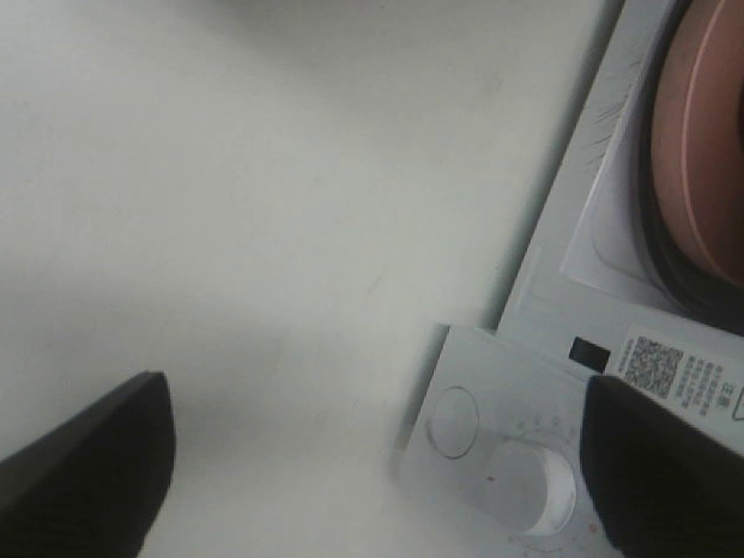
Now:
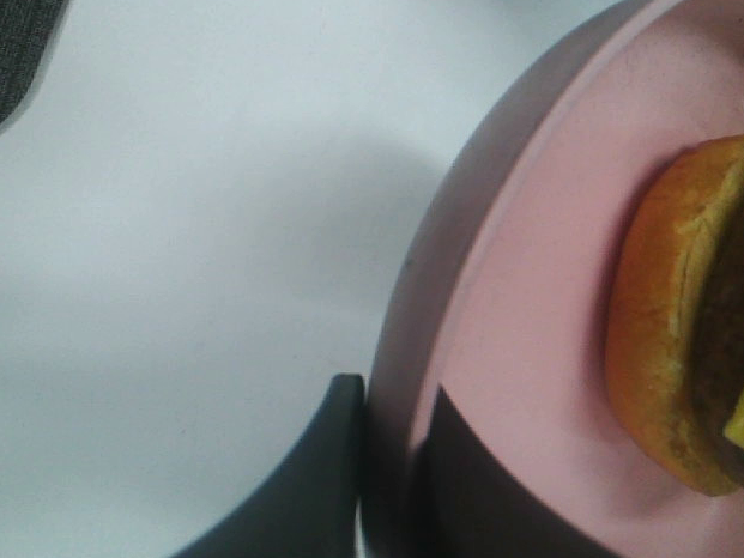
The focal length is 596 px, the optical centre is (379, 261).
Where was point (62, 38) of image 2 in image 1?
out of view
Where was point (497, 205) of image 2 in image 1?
moved
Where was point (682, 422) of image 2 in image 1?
out of view
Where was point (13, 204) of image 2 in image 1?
out of view
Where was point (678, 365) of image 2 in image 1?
out of view
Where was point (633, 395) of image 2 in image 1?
out of view
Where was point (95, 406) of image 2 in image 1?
out of view
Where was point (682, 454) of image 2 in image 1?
out of view
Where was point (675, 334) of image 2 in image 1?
out of view
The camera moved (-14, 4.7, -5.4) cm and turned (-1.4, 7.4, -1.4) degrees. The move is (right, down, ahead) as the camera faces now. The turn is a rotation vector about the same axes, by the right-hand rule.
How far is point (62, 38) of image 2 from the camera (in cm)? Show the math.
Match in image 1: out of view, so can't triangulate
Depth by eye ≈ 21.0 cm
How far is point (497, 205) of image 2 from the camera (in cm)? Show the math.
Match in image 1: it moved, so can't triangulate
Depth by eye ≈ 9.0 cm
